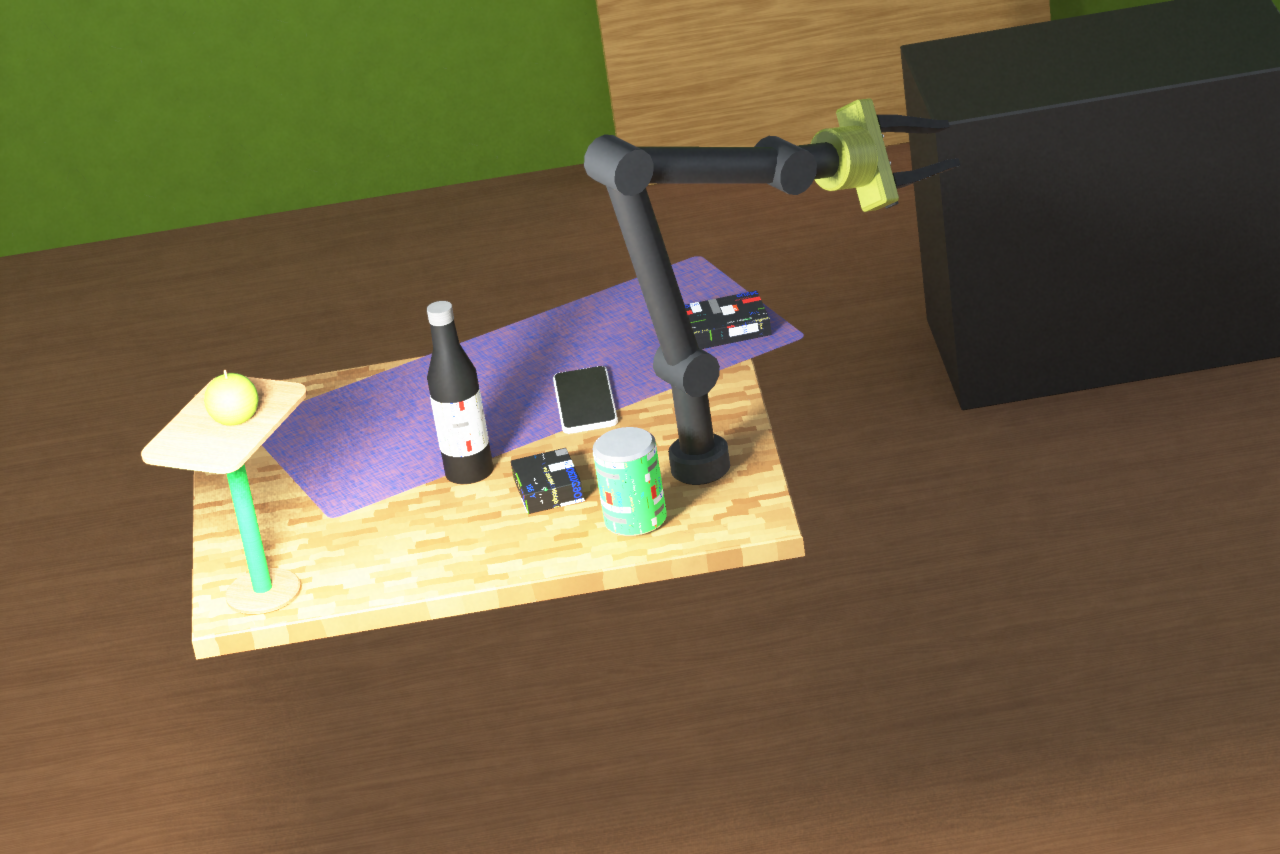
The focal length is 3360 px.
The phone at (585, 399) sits 420 cm from the camera.
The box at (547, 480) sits 401 cm from the camera.
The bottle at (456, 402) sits 402 cm from the camera.
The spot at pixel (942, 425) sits 582 cm from the camera.
